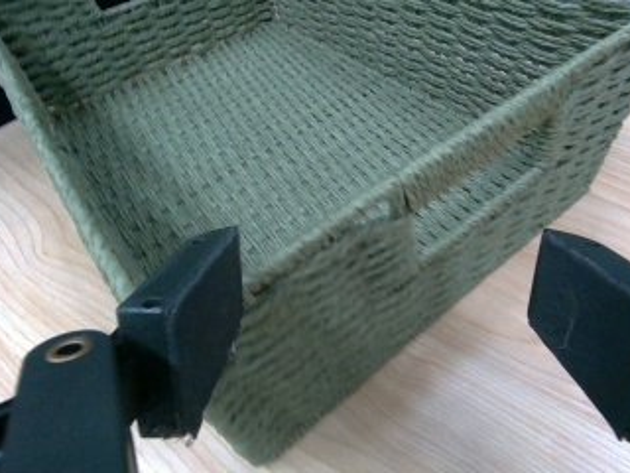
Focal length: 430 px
Tell me which of point <252, 213> and point <467, 225> sits nearer to the lens.
Point <467, 225>.

Estimate the camera's range to point <382, 162>. No need to be exact.
12 inches.

Quick one: point <516, 428> or point <390, 54>, which is farther out from the camera?
Point <390, 54>.

Distance of point <298, 312> relative to point <252, 213>? No need to be exact.
6 inches.

Need depth of point <249, 119> from the camera. No need to be exact.
14 inches.

Distance from point <390, 54> to point <382, 162>? No need to be exact.
4 inches.

How far away from the viewer does point <298, 312> sit? No need to be exact.
5 inches.

